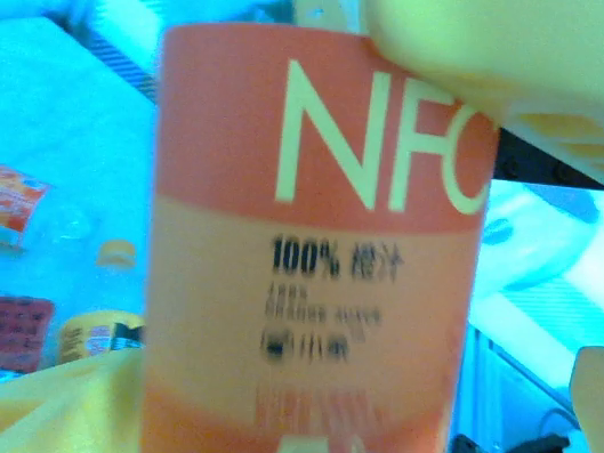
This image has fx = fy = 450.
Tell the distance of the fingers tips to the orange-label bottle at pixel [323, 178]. Around 2.1 inches.
